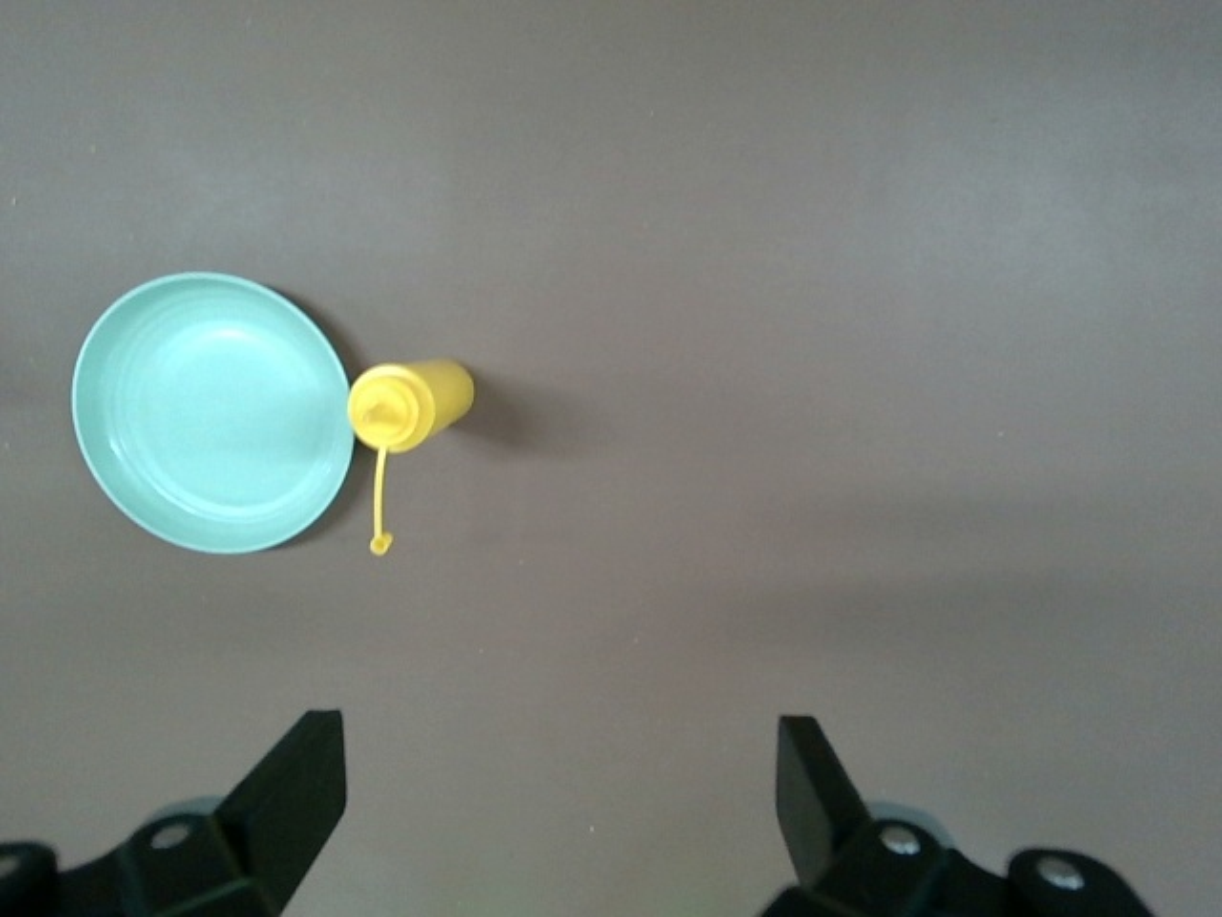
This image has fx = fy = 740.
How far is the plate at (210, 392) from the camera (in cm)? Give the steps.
Actual size ≈ 19.8 cm
Opposite edges: (212, 274), (212, 551)
Apparent size = 551 − 274 = 277 px
Distance from the camera = focal length × actual size ÷ apparent size = 740 × 19.8 ÷ 277 = 52.9 cm
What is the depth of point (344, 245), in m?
0.52
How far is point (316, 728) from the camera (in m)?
0.14
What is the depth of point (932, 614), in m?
0.57
